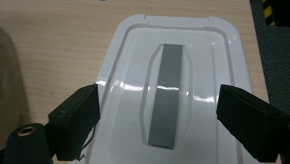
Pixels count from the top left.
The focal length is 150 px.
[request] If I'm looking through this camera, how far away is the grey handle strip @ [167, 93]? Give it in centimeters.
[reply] Estimated at 16.3 centimeters.
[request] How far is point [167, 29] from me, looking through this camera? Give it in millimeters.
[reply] It's 215 millimeters away.
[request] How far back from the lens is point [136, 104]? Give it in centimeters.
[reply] Approximately 16.2 centimeters.
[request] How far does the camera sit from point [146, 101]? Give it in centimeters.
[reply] About 16.3 centimeters from the camera.
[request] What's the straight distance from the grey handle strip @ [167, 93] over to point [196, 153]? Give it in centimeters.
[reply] It comes to 6.5 centimeters.
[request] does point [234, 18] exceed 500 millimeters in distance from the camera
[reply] nope
